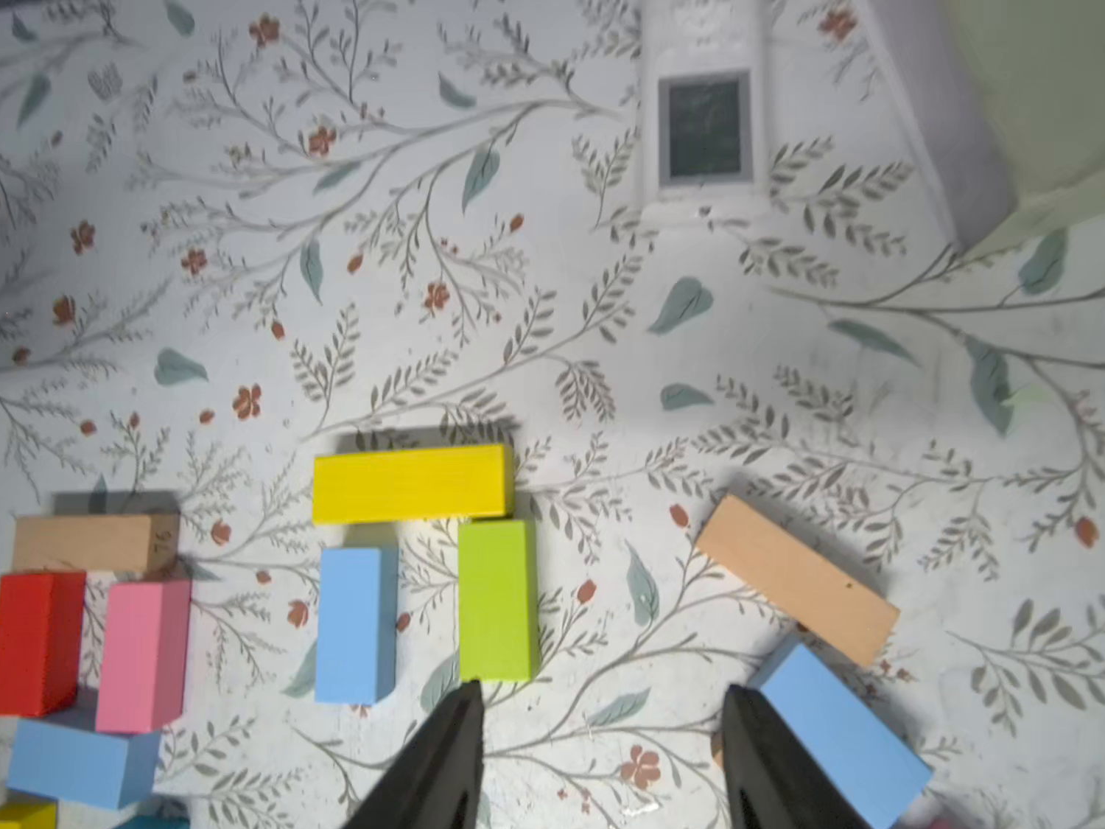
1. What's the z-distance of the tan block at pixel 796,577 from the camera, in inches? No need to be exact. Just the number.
8
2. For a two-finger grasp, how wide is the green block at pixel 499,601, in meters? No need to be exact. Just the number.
0.03
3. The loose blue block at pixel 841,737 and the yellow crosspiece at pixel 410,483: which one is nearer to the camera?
loose blue block
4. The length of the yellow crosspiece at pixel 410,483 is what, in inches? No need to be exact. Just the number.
4
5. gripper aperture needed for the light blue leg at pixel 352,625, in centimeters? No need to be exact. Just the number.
3
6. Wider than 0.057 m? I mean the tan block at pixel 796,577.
no
